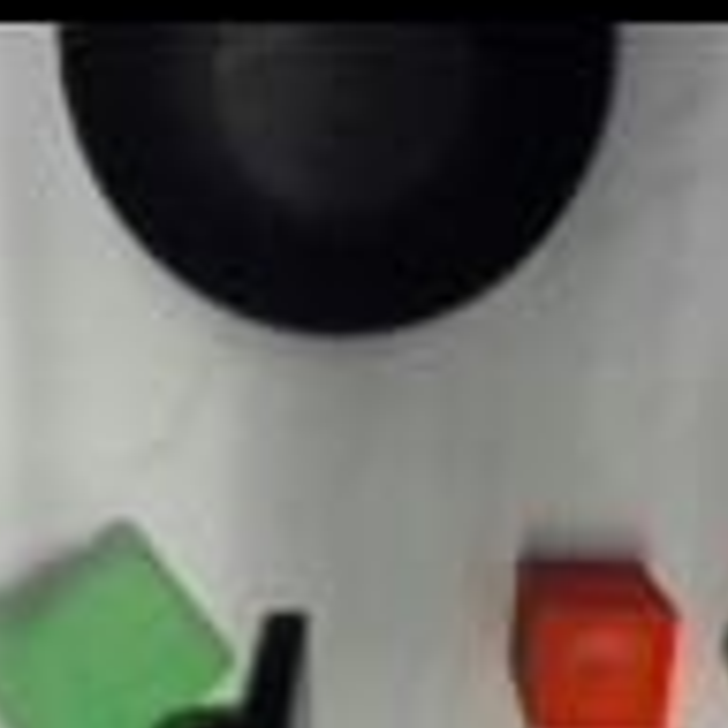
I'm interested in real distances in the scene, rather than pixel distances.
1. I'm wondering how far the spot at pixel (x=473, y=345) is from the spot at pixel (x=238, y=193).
4.3 in
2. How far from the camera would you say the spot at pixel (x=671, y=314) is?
14.9 in
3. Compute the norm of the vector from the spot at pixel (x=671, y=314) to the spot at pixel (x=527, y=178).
3.6 in
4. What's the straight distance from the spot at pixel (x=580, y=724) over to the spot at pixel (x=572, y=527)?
3.4 in
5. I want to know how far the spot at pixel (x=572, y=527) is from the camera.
15.5 in
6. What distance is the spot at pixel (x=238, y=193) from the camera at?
14.5 in
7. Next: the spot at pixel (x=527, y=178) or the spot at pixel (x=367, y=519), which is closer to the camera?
The spot at pixel (x=527, y=178)
